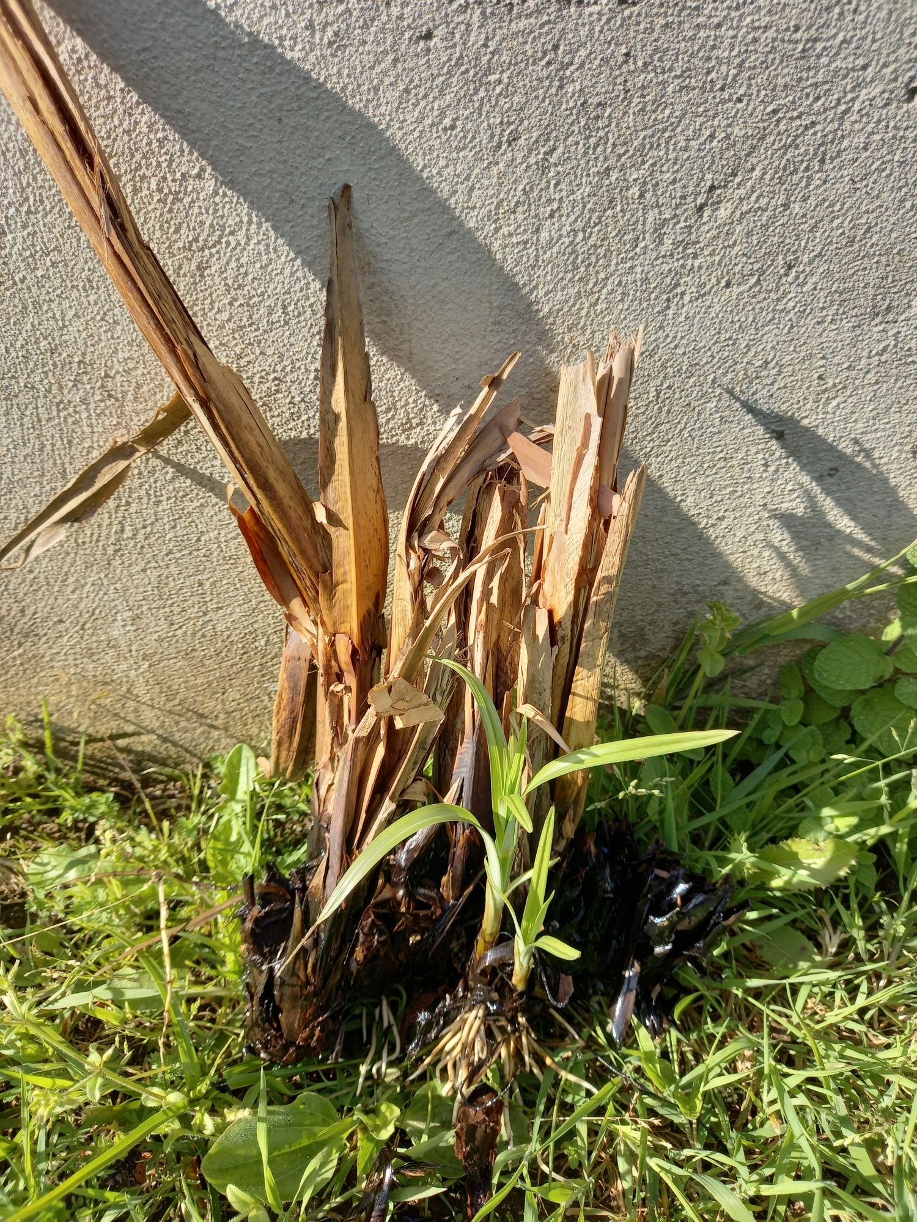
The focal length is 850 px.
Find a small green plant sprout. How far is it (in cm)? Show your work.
Pixel: (513, 822)
Edge pixels: (315, 921), (733, 731)
Apparent size = √((733 − 315)² + (921 − 731)²) = 459 px
Physical size ≈ 19.6 cm
Depth = focal length × physical size ÷ apparent size = 850 × 19.6 ÷ 459 = 36.3 cm
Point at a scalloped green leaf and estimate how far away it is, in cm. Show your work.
Pixel: (282, 1146)
Edge pixels: (204, 1175), (353, 1122)
Apparent size = √((353 − 204)² + (1175 − 1122)²) = 158 px
Physical size ≈ 7.1 cm
Depth = focal length × physical size ÷ apparent size = 850 × 7.1 ÷ 158 = 38.2 cm
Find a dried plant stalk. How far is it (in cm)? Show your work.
Pixel: (351, 480)
Edge pixels: (343, 187), (358, 718)
Apparent size = √((358 − 343)² + (718 − 187)²) = 531 px
Physical size ≈ 26.4 cm
Depth = focal length × physical size ÷ apparent size = 850 × 26.4 ÷ 531 = 42.3 cm
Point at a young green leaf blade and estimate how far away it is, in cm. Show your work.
Pixel: (627, 751)
Edge pixels: (529, 781), (735, 729)
Apparent size = √((735 − 529)² + (781 − 729)²) = 212 px
Physical size ≈ 8.7 cm
Depth = focal length × physical size ÷ apparent size = 850 × 8.7 ÷ 212 = 34.9 cm
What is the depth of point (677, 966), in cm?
43.5
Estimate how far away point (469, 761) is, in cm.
42.1
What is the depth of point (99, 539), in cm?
49.2
